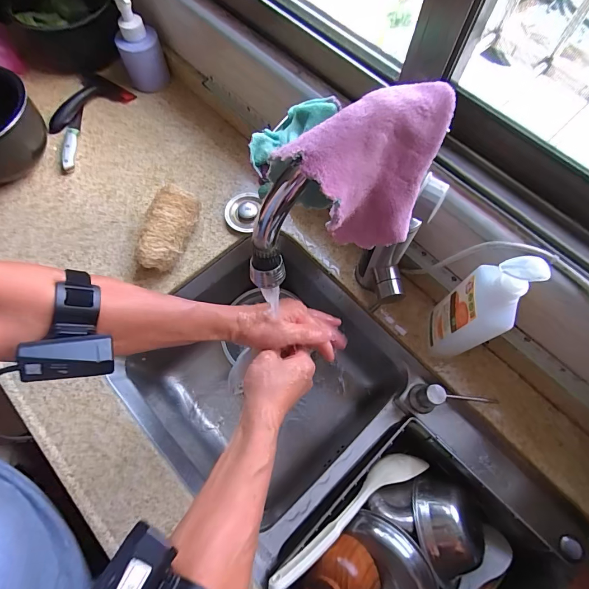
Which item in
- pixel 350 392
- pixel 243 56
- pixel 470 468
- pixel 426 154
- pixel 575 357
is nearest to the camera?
pixel 426 154

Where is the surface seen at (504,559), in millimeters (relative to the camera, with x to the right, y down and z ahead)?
(319, 402, 542)

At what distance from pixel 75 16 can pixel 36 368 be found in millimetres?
808

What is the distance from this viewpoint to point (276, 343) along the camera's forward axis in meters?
0.421

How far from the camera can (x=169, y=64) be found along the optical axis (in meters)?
0.774

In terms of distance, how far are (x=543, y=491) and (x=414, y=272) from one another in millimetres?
376

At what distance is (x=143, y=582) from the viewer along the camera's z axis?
0.785 ft

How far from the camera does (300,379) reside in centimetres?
40.7

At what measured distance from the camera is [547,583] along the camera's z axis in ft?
1.675

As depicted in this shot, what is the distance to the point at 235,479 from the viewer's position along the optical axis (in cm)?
31.9

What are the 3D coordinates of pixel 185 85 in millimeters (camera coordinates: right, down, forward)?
(-232, -445, 759)

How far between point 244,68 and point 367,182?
1.568ft

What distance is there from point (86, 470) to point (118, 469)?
4.4cm

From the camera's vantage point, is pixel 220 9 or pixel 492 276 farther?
pixel 220 9

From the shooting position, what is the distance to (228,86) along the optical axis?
2.240ft

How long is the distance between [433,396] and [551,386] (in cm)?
17.8

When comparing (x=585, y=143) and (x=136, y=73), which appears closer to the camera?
(x=585, y=143)

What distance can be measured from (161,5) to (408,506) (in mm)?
968

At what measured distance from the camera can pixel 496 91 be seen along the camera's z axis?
0.633m

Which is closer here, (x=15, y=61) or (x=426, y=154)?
(x=426, y=154)

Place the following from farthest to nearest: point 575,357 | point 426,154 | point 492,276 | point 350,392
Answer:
point 350,392 > point 575,357 > point 492,276 > point 426,154

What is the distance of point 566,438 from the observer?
1.716ft

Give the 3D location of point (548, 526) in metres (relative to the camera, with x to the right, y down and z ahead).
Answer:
(0.360, 0.328, 0.505)
